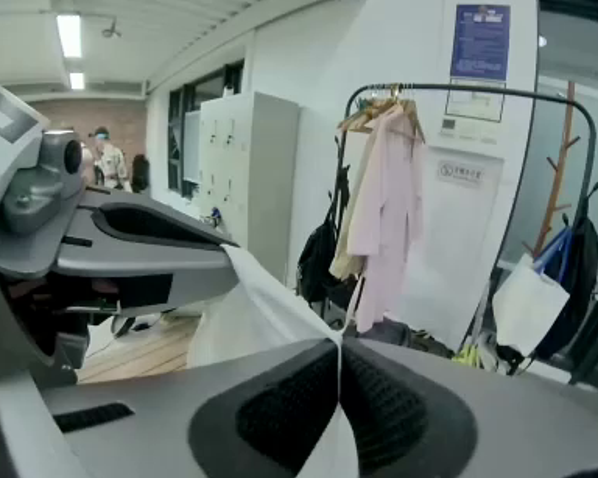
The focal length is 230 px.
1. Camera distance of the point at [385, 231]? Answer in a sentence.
That's 0.947 m.
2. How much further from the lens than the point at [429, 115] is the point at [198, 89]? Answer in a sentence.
The point at [198, 89] sits 2.317 m further back.
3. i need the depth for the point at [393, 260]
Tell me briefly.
1.080 m.
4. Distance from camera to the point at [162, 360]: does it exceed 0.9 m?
yes
